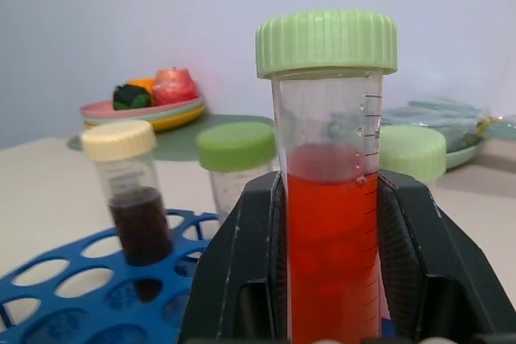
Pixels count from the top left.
Query: How wide does the hand have to open to take the green cap? In cm, please. A rough figure will do.
Result: Maybe 1 centimeter.
Query: From where this photo was taken, how far away is the green cap? In cm, please. A rough figure will do.
Result: The green cap sits about 8 centimeters away.
Query: Report the longest visible dimension of the green cap. In cm, please. A rough figure will do.
Result: 3 centimeters.
